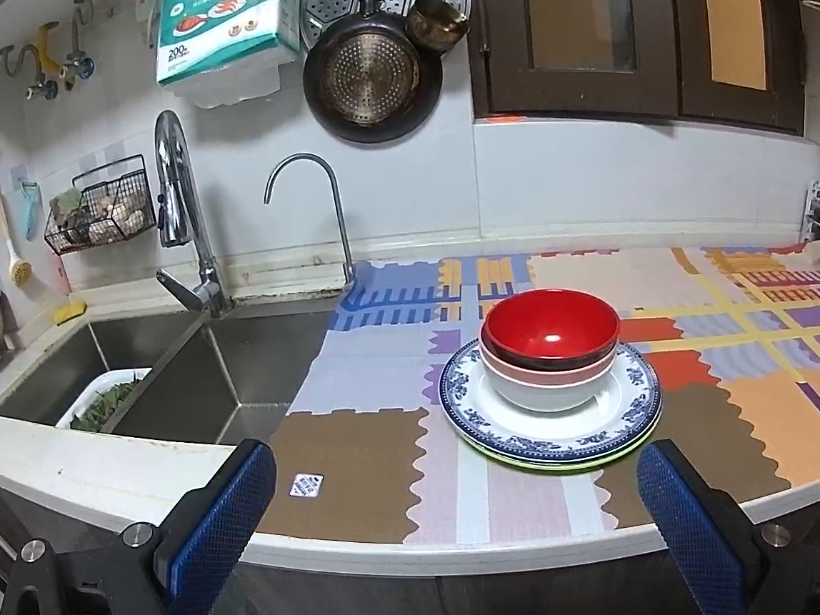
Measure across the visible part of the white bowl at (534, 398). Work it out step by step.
True size ≈ 9.3 cm
Opposite edges: (493, 388), (599, 389)
Apparent size = √((599 - 493)² + (389 - 388)²) = 106 px
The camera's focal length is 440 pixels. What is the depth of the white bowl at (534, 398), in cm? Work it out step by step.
Depth = focal length · true size / apparent size = 440 · 9.3 / 106 = 38.6 cm
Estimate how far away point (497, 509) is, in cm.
32.1
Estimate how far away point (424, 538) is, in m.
0.301
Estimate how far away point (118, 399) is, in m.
0.684
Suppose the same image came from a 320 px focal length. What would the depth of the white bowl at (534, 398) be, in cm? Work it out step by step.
Depth = focal length · true size / apparent size = 320 · 9.3 / 106 = 28.1 cm
